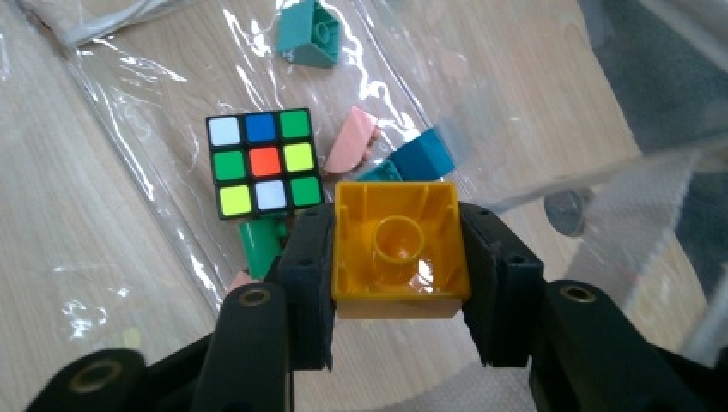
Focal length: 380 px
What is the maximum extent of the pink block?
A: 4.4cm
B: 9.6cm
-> A
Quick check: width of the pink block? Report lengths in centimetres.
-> 2.5cm
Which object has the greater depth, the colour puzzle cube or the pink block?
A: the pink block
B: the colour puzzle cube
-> A
